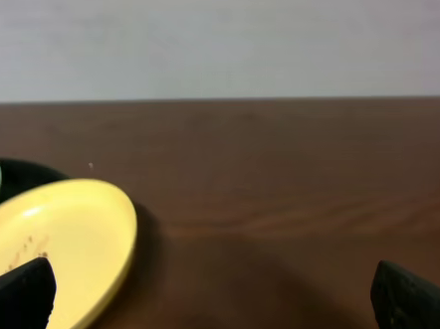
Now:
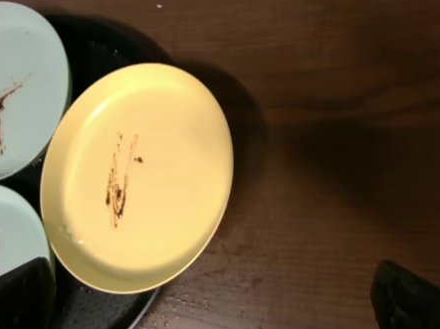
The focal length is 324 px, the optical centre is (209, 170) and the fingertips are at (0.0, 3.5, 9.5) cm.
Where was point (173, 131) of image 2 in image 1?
[84, 232]
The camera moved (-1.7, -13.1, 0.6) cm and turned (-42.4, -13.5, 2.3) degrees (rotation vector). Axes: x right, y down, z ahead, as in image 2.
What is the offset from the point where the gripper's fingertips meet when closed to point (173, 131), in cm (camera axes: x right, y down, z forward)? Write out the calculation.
In image 1: (84, 232)
Lens distortion: small
Without the rotation = (84, 232) rotated by (42.4, 13.5, -2.3) degrees = (155, -22)
Parallax in y = -22 − 131 = -153 px
Pixels from centre = -22 − 170 = -192 px
Depth = (focal length × move down − pixels from centre × move ahead) / parallax = (324 × (-13.1) − (-192) × 0.6) / (-153) = (-4244.4 − (-115.2)) / (-153) = -4129.2 / (-153) = 27.0 cm
Right of the camera = (x − centre x) × depth / focal length = (173 − 209) × 27.0 / 324 = -3.0 cm
Down from the camera = (y − centre y) × depth / focal length = (131 − 170) × 27.0 / 324 = -3.2 cm
From the fingertips = (right, down, depth) − fingertips = (-3.0, -3.2, 27.0) − (0.0, 3.5, 9.5) = (-3.0, -6.7, 17.5) cm
Between the fingers? no
